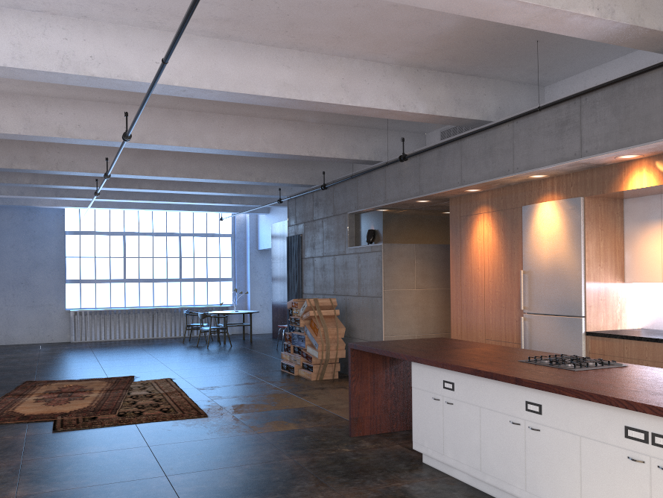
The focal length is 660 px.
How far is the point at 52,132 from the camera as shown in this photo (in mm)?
8683

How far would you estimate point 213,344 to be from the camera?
55.2 ft

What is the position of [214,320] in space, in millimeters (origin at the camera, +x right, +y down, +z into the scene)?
(-3440, 2121, 19556)

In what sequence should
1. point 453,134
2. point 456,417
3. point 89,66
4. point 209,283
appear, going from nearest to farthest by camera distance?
point 456,417, point 89,66, point 453,134, point 209,283

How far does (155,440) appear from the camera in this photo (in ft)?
22.2

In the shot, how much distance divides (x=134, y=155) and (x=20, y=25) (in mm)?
5932

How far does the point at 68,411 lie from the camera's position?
8.21 m

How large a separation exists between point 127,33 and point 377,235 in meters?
5.11

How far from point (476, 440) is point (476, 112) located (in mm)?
4225

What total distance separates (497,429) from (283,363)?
7340 millimetres

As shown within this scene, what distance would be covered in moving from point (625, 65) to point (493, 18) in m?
2.99

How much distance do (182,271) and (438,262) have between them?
36.0ft

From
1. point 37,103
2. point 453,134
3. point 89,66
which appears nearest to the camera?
point 89,66

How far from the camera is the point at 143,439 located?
6.80 metres

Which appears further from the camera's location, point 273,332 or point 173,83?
point 273,332

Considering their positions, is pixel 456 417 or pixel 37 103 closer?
pixel 456 417

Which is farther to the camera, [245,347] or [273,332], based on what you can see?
[273,332]

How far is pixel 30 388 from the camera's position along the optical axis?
1008 centimetres

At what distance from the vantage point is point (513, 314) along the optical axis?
7.76 m

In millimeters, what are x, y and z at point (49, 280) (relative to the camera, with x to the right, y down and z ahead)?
(-7489, 856, 18001)

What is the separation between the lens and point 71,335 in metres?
17.9

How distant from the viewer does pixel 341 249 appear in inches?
446

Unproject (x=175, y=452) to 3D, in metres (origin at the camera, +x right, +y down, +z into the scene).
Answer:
(-1.47, 1.92, 6.23)
